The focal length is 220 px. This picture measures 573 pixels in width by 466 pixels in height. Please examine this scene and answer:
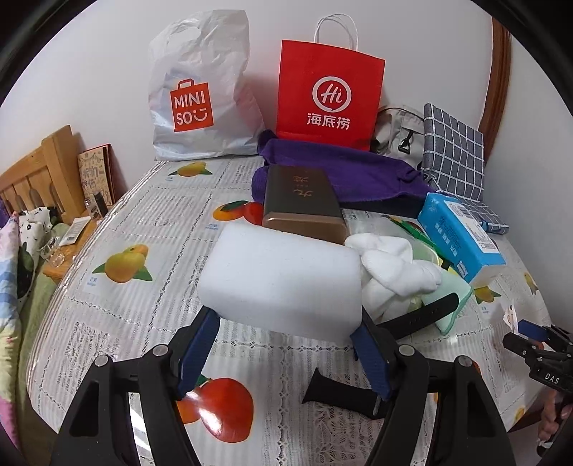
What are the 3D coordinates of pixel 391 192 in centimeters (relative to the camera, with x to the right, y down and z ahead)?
(20.7, -10.8, 37.3)

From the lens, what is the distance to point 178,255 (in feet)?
0.761

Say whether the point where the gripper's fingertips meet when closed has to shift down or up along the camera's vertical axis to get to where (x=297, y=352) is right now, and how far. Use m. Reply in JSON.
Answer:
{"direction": "down", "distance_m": 0.050}

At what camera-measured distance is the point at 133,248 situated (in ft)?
0.759

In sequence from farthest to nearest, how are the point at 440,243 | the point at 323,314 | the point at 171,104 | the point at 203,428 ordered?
1. the point at 171,104
2. the point at 440,243
3. the point at 203,428
4. the point at 323,314

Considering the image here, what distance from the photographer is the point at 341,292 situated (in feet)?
0.319

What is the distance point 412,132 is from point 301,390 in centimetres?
56.2

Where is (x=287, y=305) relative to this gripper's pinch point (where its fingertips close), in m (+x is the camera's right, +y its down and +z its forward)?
(0.002, -0.010, -0.038)

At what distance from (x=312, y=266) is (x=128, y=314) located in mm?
185

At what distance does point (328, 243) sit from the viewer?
11.6 cm

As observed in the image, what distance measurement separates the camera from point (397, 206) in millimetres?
320

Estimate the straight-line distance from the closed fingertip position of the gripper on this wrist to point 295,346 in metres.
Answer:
0.062

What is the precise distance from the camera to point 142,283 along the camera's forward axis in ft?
0.647

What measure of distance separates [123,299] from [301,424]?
0.201 meters

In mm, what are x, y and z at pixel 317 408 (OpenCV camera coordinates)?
(26, 120, 135)

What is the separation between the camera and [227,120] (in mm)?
353

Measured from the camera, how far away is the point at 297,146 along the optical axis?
17.40 inches

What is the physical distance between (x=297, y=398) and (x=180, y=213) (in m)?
0.270

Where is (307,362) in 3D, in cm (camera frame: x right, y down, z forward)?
(2.0, 9.2, 16.2)

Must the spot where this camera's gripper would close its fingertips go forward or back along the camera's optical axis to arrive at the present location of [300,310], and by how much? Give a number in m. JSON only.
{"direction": "back", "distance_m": 0.038}

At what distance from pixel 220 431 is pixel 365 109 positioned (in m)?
0.571

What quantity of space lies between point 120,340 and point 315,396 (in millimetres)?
177

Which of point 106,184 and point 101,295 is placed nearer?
point 101,295

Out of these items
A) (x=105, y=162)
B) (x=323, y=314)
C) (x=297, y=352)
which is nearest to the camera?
(x=323, y=314)

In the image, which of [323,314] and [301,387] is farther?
[301,387]

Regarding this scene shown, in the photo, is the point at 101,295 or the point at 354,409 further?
the point at 101,295

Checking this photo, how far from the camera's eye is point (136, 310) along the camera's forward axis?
174 mm
